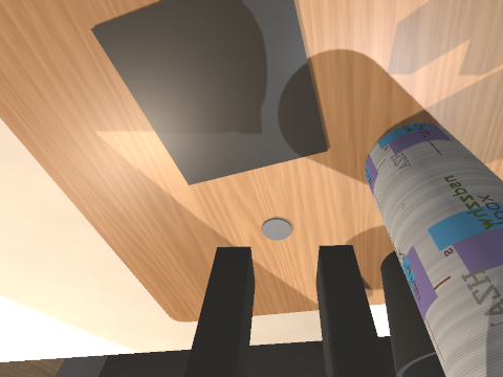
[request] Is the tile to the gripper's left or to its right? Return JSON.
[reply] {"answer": "left"}
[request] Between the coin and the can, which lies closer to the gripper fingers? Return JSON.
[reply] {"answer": "can"}
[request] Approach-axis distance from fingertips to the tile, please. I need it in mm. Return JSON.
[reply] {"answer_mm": 84}
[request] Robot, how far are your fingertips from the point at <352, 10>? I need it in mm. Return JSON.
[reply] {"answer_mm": 113}
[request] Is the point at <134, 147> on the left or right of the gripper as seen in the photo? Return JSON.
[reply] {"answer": "left"}
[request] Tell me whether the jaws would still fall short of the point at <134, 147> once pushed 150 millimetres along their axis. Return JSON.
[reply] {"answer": false}
